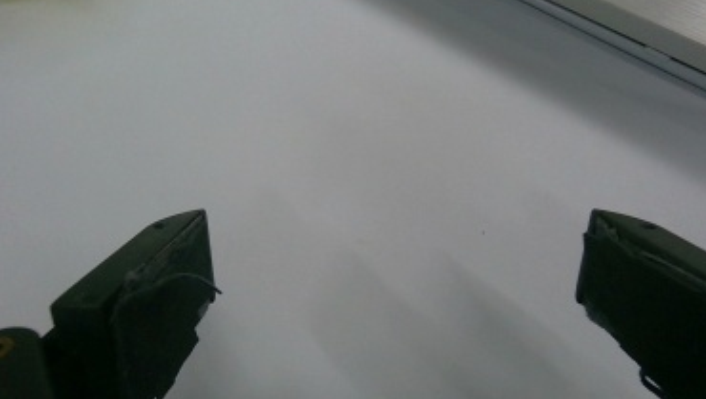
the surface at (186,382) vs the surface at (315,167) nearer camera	surface at (186,382)
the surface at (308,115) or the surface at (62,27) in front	surface at (308,115)
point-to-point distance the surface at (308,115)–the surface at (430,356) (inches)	3.9
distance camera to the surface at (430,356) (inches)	4.8
